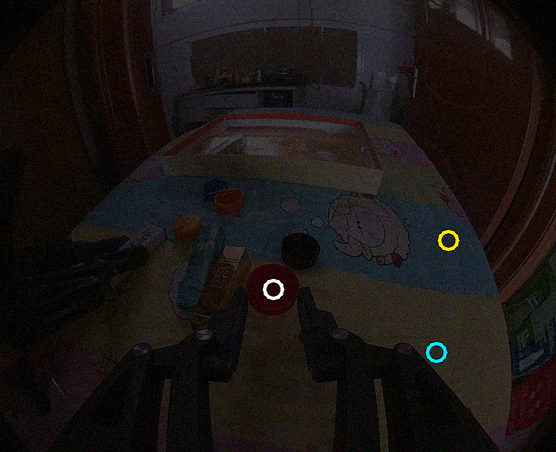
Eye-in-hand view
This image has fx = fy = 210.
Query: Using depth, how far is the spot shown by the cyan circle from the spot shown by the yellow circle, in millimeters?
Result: 129 mm
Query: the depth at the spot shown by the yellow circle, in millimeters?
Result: 175 mm
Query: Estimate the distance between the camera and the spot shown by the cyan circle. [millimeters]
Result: 102 mm
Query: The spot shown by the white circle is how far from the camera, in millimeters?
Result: 119 mm
